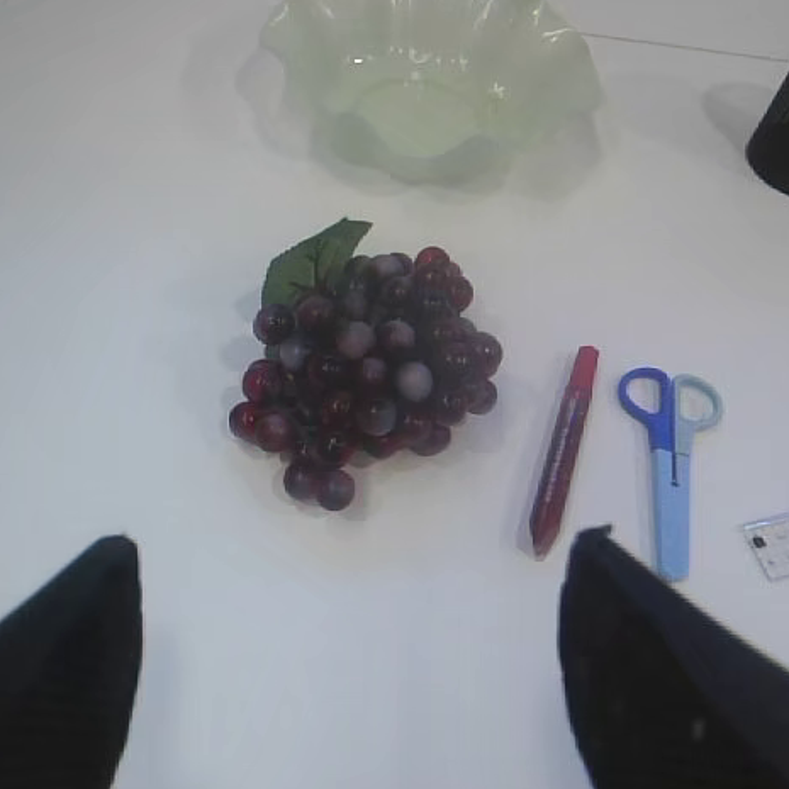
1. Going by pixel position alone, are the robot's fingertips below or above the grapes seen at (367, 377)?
The robot's fingertips appear below the grapes seen at (367, 377) in the camera image.
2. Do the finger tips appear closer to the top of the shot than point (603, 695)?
Yes.
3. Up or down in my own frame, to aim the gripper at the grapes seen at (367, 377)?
Go down.
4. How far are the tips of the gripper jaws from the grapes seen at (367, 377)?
Estimated at 251 millimetres.
